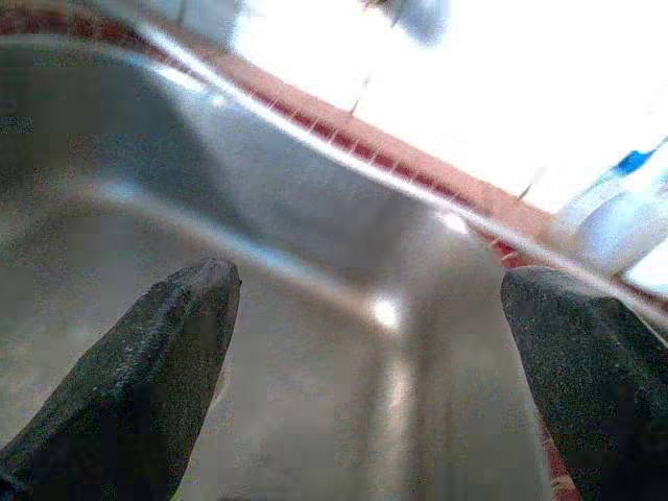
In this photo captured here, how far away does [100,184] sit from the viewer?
15.08 inches

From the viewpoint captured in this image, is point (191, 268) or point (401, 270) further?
point (401, 270)

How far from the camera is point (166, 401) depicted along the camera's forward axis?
6.6 centimetres

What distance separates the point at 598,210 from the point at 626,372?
29.8 centimetres

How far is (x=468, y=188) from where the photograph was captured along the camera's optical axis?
0.39m

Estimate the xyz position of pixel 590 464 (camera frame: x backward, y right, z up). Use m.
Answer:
(-0.070, 0.043, -0.037)

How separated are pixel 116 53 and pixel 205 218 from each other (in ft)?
0.50

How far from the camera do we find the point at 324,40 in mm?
386

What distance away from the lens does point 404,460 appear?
300 millimetres

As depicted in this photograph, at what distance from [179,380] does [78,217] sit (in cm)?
36.5

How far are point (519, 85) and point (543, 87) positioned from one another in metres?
0.02

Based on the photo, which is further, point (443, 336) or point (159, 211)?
point (159, 211)

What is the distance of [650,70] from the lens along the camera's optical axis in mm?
347

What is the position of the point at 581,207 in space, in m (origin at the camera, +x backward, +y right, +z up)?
(-0.321, 0.191, 0.030)

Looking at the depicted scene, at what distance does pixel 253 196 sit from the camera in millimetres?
382

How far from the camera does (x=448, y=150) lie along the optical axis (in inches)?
16.33

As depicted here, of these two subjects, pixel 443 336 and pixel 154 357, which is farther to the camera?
pixel 443 336

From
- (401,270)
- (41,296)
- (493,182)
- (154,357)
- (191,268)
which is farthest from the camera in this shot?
(493,182)

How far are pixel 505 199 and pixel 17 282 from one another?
0.42 m

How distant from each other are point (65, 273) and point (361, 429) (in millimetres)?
268

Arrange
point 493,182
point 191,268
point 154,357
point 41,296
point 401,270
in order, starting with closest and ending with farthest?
point 154,357 → point 191,268 → point 41,296 → point 401,270 → point 493,182

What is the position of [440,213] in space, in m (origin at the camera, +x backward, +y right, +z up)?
(-0.344, 0.089, 0.027)

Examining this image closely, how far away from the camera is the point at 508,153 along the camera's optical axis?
40.5 cm
